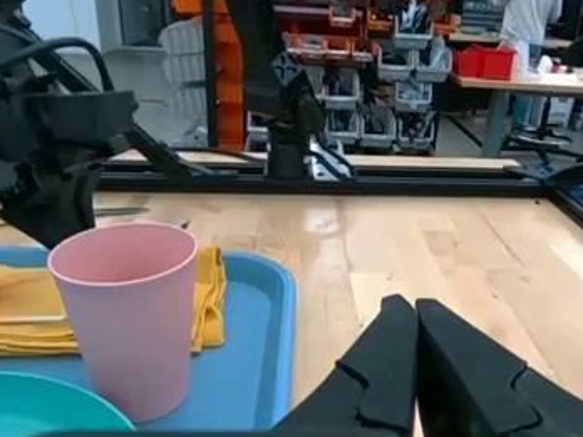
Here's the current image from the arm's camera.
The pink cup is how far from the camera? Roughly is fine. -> about 29cm
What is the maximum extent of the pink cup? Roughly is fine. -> about 12cm
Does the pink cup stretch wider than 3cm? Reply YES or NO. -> YES
